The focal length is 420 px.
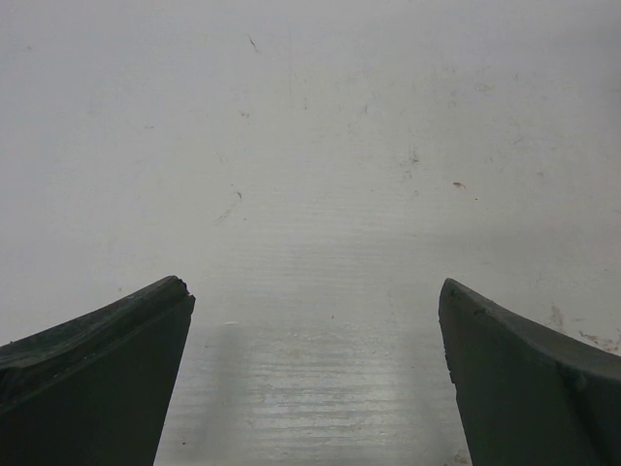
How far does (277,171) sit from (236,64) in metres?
0.091

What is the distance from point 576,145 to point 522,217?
6.4 centimetres

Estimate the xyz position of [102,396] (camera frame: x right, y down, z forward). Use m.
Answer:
(-0.044, 0.035, 0.089)

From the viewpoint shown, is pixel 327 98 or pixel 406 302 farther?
pixel 327 98

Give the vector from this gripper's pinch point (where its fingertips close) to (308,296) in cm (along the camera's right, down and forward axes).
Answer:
(-0.1, 1.1, 4.7)

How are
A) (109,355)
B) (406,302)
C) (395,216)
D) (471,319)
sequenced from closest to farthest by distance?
(109,355), (471,319), (406,302), (395,216)

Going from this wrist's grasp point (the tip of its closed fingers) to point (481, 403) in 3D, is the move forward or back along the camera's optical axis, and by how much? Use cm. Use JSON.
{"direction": "back", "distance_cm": 4.0}

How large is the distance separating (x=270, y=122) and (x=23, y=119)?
148mm

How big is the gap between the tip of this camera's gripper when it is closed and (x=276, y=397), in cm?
5.8

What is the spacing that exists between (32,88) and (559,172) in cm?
31.9

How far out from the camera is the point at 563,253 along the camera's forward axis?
0.201 m

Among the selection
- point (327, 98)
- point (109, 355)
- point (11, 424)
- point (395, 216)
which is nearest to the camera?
point (11, 424)

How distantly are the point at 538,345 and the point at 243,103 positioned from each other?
0.218 m

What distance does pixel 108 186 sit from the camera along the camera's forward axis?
230 mm

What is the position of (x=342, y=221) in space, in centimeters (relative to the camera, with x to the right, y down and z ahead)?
(1.6, -0.6, 21.5)

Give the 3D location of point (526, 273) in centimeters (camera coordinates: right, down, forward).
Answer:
(10.4, 1.9, 19.7)

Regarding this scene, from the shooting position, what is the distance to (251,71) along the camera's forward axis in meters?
0.271

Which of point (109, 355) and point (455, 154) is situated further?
point (455, 154)

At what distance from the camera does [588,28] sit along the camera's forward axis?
0.280 meters

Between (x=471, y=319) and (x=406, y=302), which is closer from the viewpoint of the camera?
(x=471, y=319)

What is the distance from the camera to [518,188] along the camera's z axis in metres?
0.220

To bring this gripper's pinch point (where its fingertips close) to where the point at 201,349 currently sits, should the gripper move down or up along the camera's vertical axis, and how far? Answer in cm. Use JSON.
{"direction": "down", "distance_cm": 3.3}

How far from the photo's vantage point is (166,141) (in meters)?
0.245

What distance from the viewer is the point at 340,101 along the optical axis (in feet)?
0.837

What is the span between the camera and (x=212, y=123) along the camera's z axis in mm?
250

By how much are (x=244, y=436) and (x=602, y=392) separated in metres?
0.141

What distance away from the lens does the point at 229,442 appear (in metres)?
0.168
